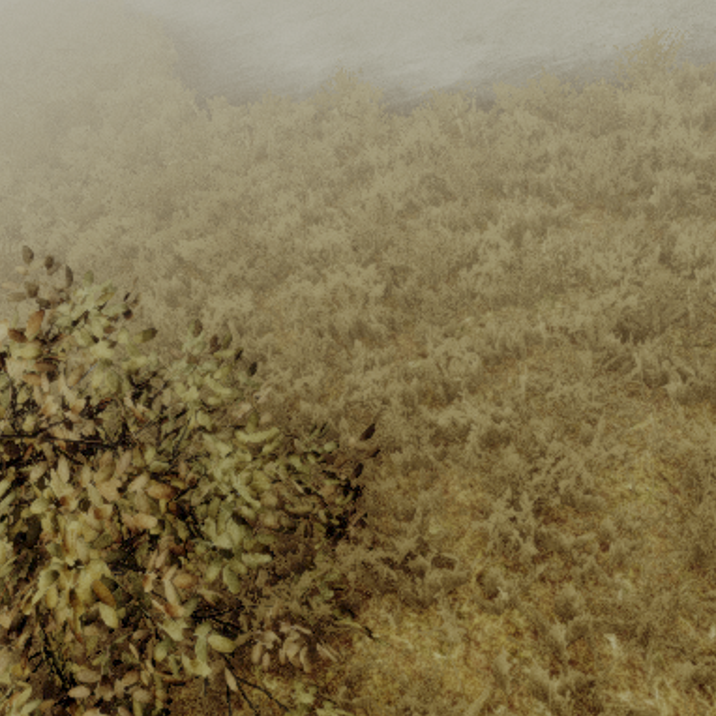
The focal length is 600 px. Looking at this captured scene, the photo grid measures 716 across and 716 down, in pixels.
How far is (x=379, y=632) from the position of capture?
13.6ft

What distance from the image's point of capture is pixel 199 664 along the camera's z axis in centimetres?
269

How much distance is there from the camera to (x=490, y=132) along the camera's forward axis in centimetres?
763

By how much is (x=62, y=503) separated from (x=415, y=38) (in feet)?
37.2

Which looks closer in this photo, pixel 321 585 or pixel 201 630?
pixel 201 630

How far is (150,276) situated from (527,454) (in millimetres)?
4631

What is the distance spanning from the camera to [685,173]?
5893 mm

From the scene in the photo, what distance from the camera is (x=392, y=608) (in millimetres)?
4230

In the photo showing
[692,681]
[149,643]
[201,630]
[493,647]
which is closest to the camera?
[201,630]

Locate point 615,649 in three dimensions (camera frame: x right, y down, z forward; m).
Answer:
(1.44, 1.66, 3.86)

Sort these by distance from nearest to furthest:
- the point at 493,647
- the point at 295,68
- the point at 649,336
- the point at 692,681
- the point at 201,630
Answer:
the point at 201,630 < the point at 692,681 < the point at 493,647 < the point at 649,336 < the point at 295,68

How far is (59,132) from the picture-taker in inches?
479

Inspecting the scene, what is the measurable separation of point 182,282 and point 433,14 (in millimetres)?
8510

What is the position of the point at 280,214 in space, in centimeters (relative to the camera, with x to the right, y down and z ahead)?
(-102, -185, 748)

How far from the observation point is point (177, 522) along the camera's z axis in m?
2.74

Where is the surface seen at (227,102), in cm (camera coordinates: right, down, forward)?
(-257, -503, 1116)

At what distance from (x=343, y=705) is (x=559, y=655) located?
129 centimetres

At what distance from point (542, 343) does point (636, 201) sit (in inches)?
73.6

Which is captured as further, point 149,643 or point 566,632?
point 566,632

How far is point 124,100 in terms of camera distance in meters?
11.5

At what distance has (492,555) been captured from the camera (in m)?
4.34

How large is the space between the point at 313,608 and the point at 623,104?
6.12 m

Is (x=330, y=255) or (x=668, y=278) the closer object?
(x=668, y=278)
